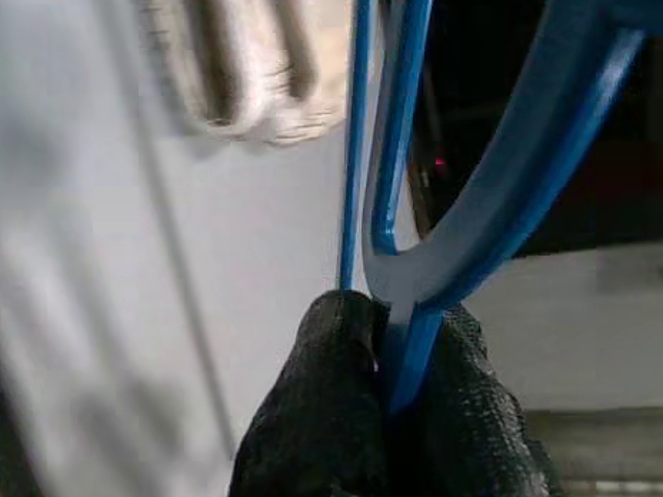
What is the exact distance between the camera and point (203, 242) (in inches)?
8.43

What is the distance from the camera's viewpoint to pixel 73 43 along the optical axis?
15.5 cm

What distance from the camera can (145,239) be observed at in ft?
0.592

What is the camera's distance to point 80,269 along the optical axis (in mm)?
152

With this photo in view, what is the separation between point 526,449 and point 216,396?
0.166 m

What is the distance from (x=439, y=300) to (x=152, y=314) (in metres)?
0.136

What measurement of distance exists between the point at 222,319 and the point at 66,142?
0.094 metres

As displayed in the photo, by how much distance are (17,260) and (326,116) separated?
0.753 feet

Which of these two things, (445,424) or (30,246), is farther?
(30,246)

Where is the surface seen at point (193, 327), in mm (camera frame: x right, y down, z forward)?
(-49, 28, 203)

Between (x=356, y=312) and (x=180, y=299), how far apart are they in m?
0.127

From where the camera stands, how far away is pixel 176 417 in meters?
0.188

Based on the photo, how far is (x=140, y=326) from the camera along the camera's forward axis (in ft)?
0.573

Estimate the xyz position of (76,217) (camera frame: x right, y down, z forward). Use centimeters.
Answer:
(-6.8, -0.8, 15.2)

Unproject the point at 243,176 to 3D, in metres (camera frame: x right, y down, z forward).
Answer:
(-0.039, -0.031, 0.251)

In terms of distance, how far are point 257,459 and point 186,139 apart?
164 mm

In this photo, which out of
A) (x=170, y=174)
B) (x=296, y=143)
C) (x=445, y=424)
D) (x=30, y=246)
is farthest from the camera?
(x=296, y=143)

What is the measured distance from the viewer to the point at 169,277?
192mm

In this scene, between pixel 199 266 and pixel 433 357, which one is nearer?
pixel 433 357

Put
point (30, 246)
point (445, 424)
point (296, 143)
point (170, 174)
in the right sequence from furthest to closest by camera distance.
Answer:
point (296, 143) > point (170, 174) > point (30, 246) > point (445, 424)

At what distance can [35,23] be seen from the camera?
5.58 inches

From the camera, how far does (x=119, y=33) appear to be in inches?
6.91
